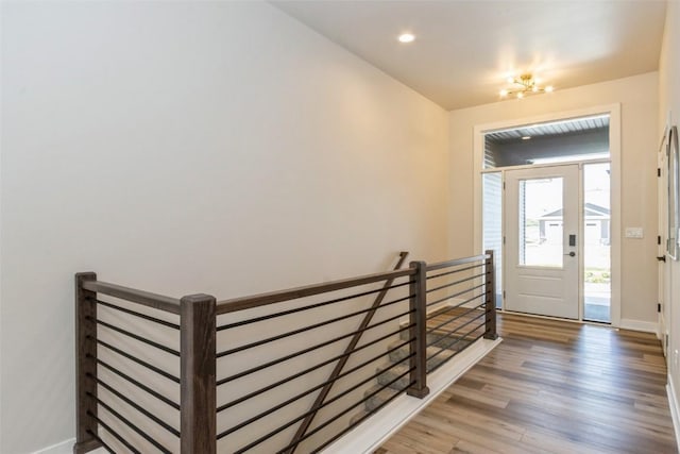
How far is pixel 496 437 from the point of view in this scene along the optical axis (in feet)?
7.29

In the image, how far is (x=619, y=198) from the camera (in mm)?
4562

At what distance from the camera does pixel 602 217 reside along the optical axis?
478cm

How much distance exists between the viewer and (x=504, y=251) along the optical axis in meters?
5.50

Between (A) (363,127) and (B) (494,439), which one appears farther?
(A) (363,127)

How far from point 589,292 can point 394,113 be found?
3.36m

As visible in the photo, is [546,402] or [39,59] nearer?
[39,59]

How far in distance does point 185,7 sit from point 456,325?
4098 millimetres

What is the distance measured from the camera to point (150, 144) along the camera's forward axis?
232 cm

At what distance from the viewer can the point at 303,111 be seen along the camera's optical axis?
132 inches

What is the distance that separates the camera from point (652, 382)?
296 centimetres

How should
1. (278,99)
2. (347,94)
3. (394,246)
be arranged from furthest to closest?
1. (394,246)
2. (347,94)
3. (278,99)

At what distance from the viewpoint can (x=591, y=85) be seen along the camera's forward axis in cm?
473

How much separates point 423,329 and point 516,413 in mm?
766

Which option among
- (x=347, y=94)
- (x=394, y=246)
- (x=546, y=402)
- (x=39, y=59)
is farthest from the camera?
(x=394, y=246)

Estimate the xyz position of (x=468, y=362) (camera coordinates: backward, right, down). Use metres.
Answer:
(-3.34, 1.10, 1.16)

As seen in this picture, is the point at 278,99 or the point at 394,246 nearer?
the point at 278,99

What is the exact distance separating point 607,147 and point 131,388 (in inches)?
216

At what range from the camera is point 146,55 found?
90.7 inches

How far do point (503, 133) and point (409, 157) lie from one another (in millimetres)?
1664

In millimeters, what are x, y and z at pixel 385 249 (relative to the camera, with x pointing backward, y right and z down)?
(-4379, 507, 251)

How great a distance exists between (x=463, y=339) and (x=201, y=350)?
3294 mm

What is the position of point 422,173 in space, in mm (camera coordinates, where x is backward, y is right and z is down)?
(-5188, 1095, -707)
